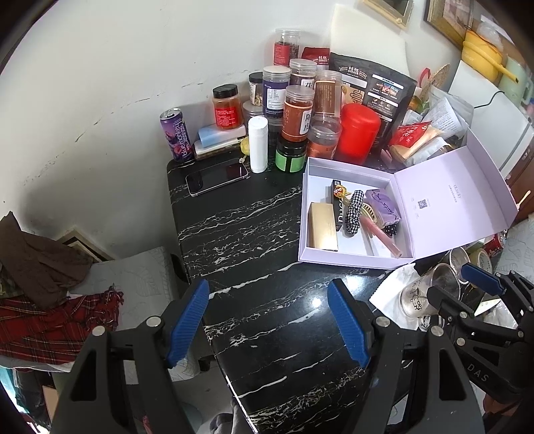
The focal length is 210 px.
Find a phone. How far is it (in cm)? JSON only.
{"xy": [223, 174], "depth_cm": 47.0}
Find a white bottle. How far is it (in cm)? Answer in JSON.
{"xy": [258, 125], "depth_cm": 37.2}
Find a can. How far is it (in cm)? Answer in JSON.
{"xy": [171, 119], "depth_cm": 38.3}
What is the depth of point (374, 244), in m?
0.384
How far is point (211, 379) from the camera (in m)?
0.802
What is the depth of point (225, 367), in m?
0.273
